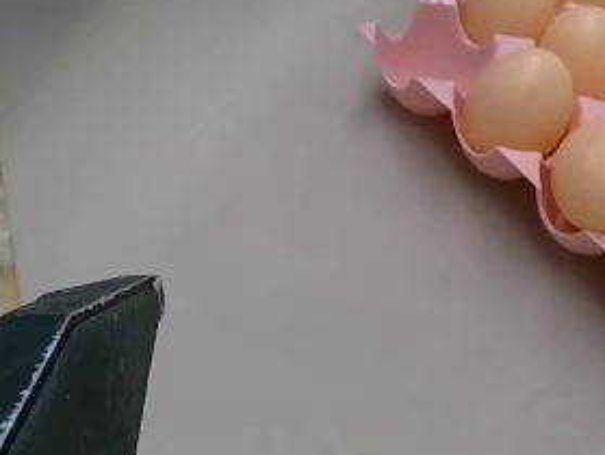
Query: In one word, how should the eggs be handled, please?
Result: Gently
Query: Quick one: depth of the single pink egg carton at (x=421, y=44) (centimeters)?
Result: About 36.0 centimeters
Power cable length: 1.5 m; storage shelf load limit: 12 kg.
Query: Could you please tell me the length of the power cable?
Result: 1.5 m
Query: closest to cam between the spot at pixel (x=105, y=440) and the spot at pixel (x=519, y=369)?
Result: The spot at pixel (x=105, y=440)
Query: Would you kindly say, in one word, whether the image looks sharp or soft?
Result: Soft
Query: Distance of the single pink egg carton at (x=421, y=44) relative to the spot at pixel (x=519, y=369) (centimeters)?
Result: About 14.8 centimeters
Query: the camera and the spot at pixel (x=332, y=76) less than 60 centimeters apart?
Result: Yes
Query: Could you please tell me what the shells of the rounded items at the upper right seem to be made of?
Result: Natural eggshell
